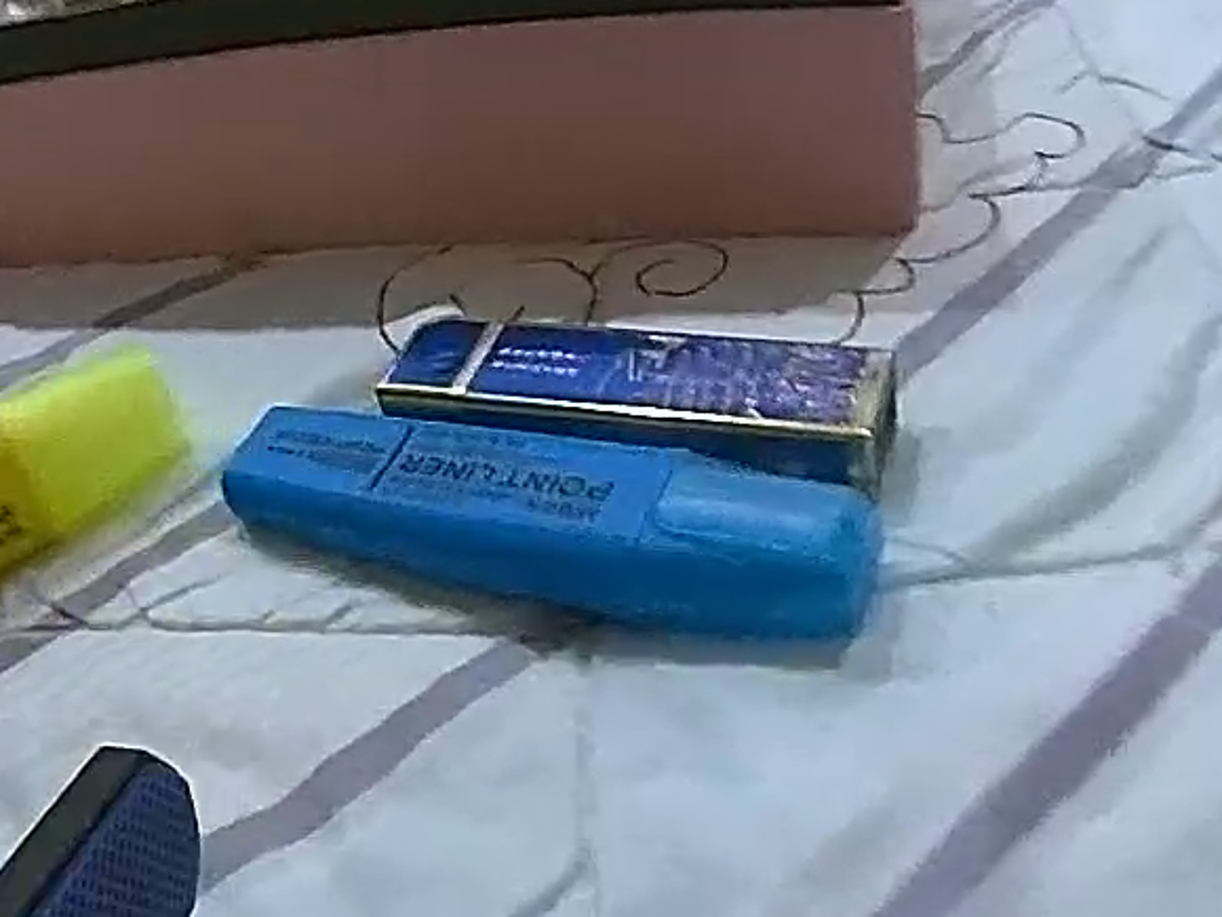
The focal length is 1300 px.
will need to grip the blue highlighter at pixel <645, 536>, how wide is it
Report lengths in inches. 0.9 in wide.
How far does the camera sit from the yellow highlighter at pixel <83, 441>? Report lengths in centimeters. The yellow highlighter at pixel <83, 441> sits about 19.5 cm away.
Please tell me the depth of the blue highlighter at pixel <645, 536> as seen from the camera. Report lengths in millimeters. It's about 170 mm away.
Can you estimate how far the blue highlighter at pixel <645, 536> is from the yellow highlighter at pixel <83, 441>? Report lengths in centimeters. 9.9 cm or so.
